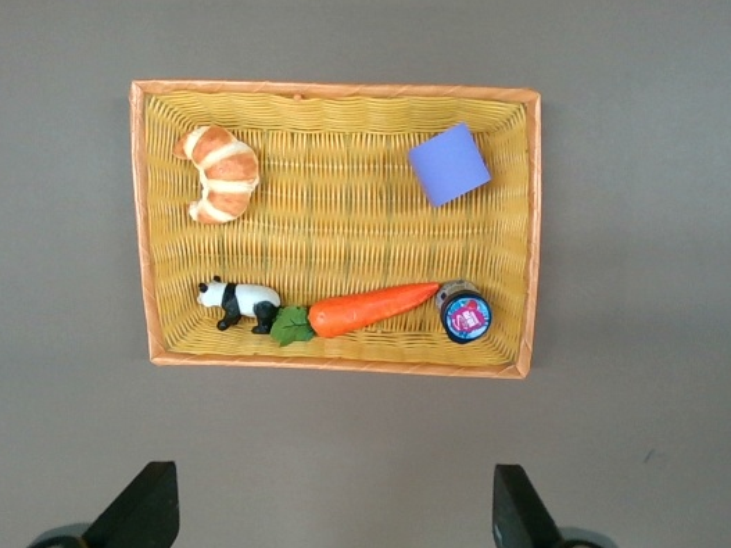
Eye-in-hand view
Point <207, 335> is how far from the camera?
592 mm
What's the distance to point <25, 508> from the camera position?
654 mm
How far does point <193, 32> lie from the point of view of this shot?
578 mm
